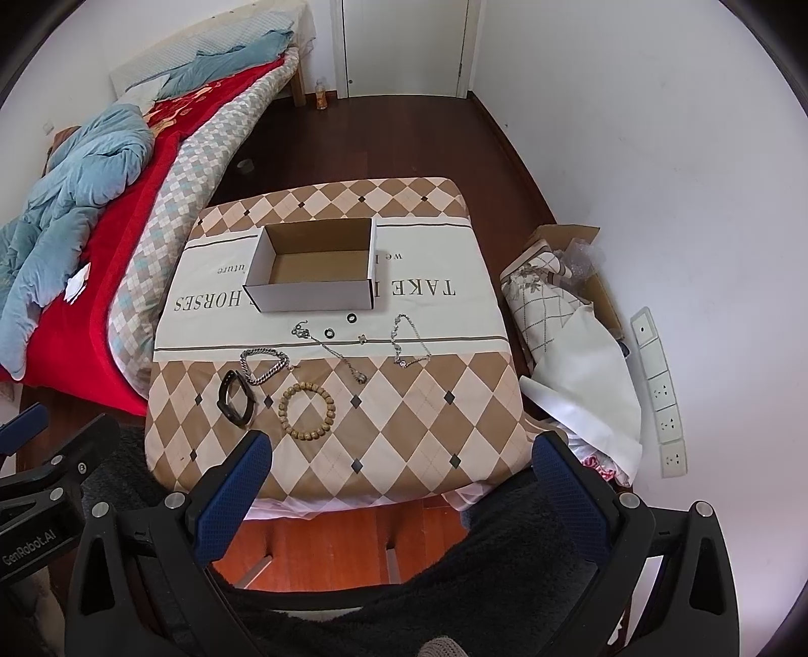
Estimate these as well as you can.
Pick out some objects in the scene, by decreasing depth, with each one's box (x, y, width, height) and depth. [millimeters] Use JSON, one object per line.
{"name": "orange bottle", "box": [315, 78, 13, 32], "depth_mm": 1597}
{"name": "brown cardboard box", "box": [523, 224, 101, 115], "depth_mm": 759}
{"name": "white cardboard box", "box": [243, 218, 133, 94], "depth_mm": 482}
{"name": "black bracelet", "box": [217, 370, 39, 58], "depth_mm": 353}

